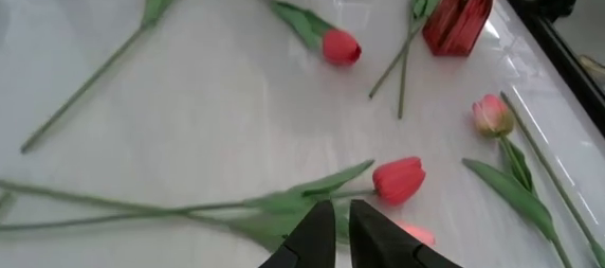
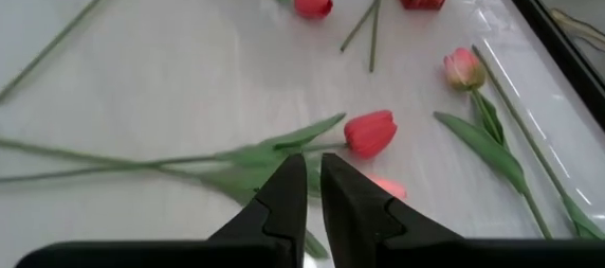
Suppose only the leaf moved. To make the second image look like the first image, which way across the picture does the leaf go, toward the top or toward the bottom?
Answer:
Toward the bottom.
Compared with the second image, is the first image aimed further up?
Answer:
Yes.
